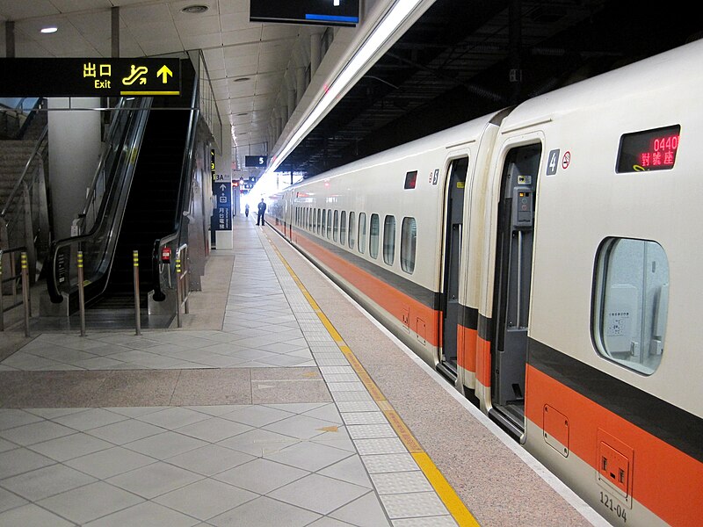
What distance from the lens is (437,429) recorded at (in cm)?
521

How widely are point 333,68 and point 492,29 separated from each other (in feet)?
9.19

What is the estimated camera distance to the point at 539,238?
14.5ft

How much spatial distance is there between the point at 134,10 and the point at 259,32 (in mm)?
3407

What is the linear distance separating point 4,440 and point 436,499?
131 inches

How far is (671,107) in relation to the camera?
3.15 m

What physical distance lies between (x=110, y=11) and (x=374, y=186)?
654 cm

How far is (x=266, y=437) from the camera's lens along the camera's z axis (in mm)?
5207

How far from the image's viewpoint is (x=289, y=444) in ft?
16.6

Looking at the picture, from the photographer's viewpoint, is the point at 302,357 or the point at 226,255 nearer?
the point at 302,357

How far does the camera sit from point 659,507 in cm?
310

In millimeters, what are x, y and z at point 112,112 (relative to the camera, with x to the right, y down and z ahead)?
(-5908, -3718, 16609)

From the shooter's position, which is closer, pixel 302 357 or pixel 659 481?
pixel 659 481

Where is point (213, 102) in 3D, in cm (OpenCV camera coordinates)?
(-476, -558, 2331)

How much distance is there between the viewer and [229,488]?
429 cm

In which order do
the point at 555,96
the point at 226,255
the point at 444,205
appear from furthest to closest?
1. the point at 226,255
2. the point at 444,205
3. the point at 555,96

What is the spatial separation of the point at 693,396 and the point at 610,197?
1.16 meters

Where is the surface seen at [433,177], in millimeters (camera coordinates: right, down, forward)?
(870, -907, 7129)

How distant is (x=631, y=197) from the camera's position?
133 inches

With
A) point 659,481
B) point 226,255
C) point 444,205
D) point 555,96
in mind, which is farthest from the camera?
point 226,255

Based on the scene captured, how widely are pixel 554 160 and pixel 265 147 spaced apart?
50.5m

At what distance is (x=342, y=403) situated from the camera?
237 inches

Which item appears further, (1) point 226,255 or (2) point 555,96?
(1) point 226,255
